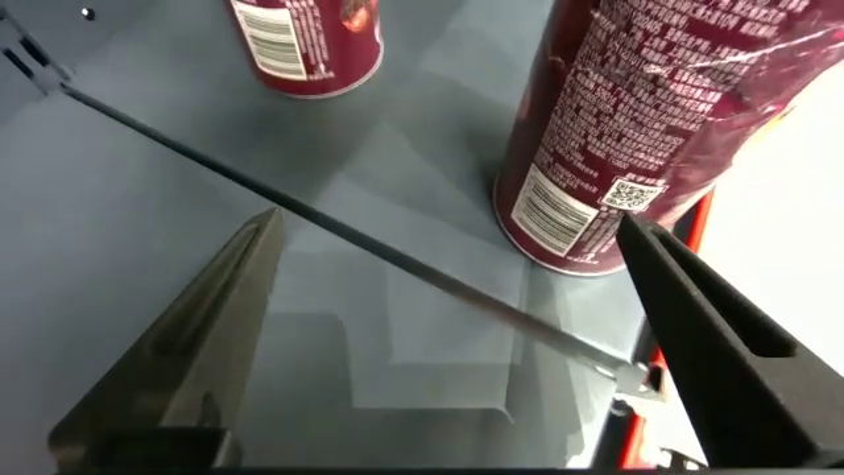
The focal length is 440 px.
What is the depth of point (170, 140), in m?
0.201
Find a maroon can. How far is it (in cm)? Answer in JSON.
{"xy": [311, 38], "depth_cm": 18.1}
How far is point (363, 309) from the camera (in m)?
0.164
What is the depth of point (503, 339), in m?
0.158
